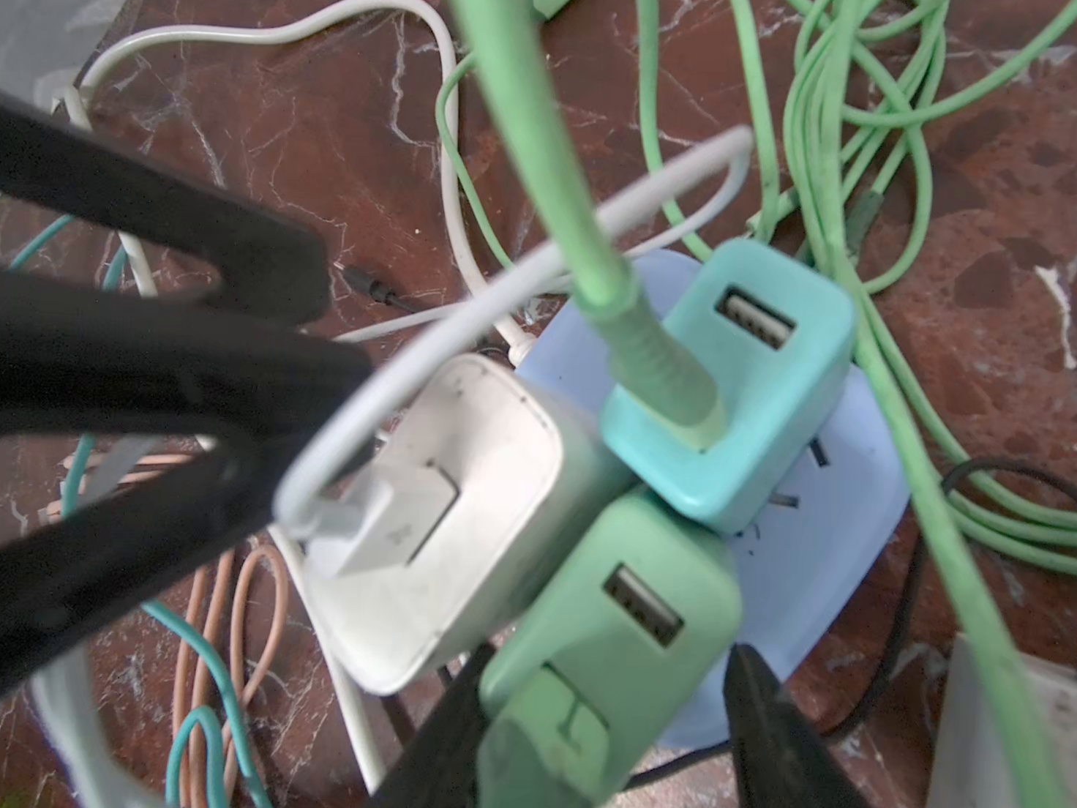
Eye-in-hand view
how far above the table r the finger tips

about 0.056 metres

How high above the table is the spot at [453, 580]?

about 0.089 metres

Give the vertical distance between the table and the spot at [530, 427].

about 0.090 metres

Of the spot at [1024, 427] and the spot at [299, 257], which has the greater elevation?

the spot at [299, 257]

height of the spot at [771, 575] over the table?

about 0.032 metres

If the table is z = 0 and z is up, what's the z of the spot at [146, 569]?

about 0.118 metres

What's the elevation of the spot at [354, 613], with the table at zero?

about 0.090 metres

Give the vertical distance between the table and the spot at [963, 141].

about 0.000 metres

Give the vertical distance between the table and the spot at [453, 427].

about 0.090 metres

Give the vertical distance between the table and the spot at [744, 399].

about 0.079 metres

